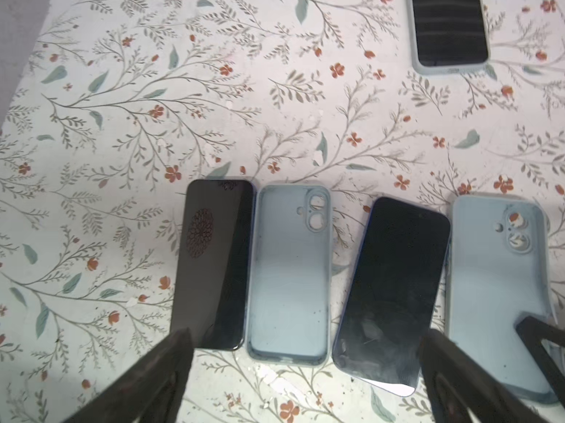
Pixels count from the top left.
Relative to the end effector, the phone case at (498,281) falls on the right.
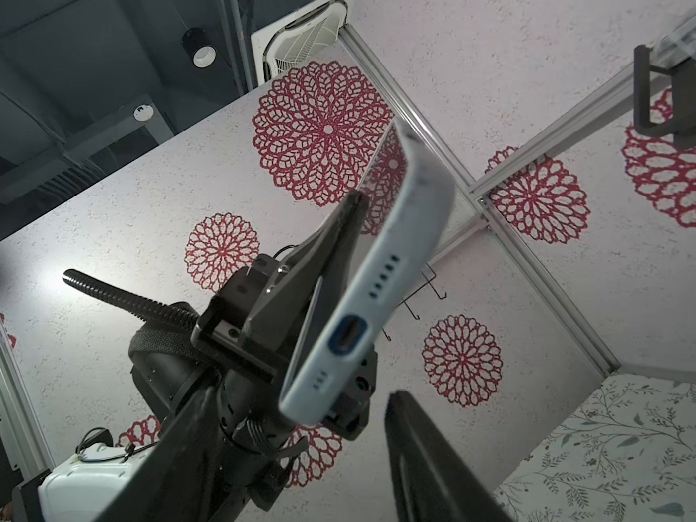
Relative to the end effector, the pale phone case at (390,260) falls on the right.
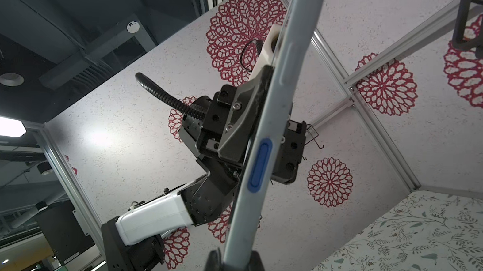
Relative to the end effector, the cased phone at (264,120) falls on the right.
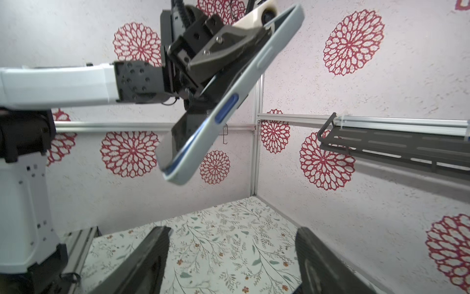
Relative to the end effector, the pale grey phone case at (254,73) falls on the right.
